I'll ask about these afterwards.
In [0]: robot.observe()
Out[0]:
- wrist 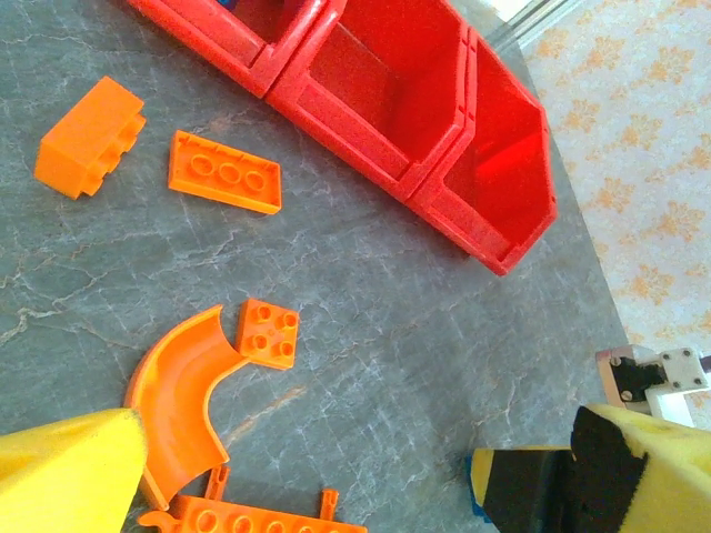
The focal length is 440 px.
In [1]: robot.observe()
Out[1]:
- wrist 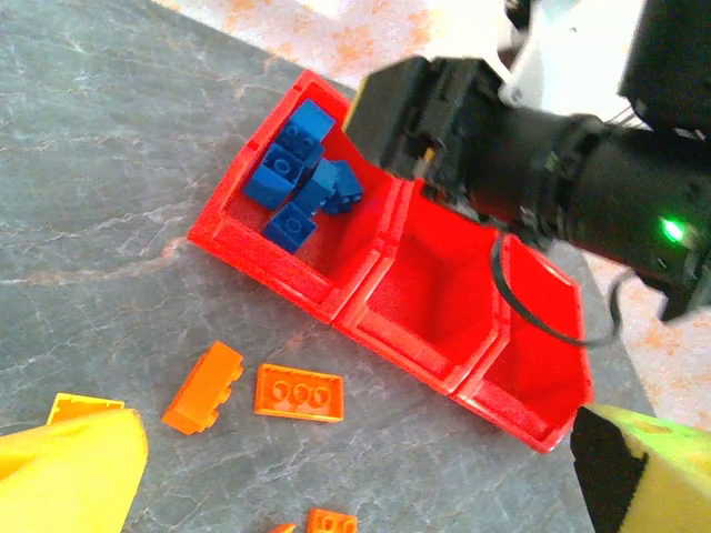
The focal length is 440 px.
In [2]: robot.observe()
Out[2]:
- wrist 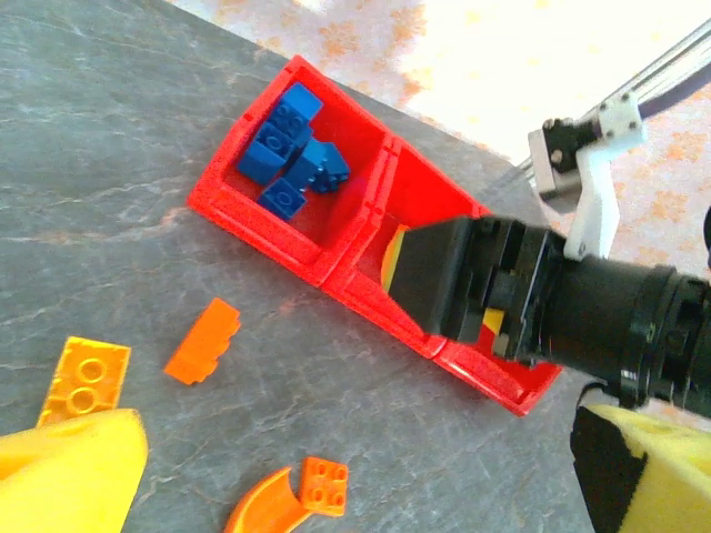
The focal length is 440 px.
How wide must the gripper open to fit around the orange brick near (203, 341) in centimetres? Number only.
2.5
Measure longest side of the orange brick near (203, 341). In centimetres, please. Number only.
5.5
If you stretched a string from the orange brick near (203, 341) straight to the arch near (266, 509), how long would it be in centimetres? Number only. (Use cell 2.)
10.8
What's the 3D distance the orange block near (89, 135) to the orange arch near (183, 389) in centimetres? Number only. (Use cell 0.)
11.7
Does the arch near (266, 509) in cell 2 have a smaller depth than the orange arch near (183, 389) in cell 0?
Nope
